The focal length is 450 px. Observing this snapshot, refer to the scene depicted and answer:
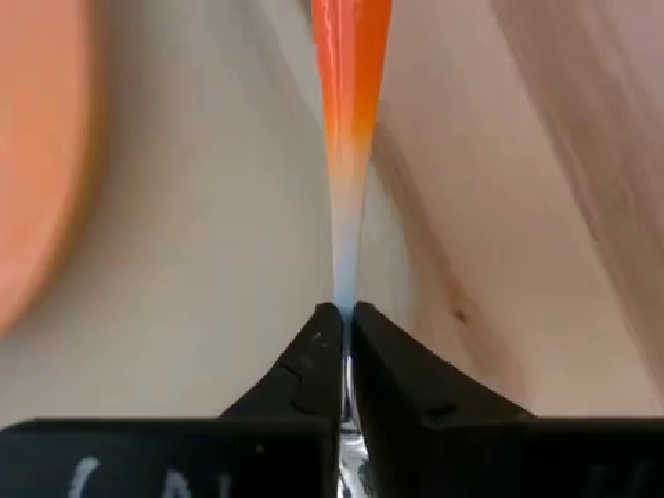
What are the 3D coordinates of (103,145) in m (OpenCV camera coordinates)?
(-0.096, -0.043, 0.181)

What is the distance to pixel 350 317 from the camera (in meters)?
0.100

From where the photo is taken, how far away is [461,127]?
151 millimetres

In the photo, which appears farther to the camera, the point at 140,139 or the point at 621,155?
the point at 140,139

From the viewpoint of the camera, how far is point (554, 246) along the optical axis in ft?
0.482

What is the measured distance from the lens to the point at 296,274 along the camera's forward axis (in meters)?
0.168

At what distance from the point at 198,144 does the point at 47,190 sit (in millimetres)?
78

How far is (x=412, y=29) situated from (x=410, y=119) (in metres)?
0.030

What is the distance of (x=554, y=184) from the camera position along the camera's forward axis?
146 millimetres

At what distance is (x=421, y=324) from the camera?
159 millimetres

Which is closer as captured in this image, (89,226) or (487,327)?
(487,327)

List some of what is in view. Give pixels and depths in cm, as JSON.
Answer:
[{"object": "orange handle", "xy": [350, 69], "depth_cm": 9.6}]

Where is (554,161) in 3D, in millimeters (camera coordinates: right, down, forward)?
(70, -28, 145)

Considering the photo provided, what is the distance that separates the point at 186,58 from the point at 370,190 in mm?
90

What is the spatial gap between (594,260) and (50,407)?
235 mm

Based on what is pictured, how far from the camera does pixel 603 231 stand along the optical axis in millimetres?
143

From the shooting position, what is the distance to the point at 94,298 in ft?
0.630

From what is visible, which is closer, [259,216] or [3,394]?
[259,216]
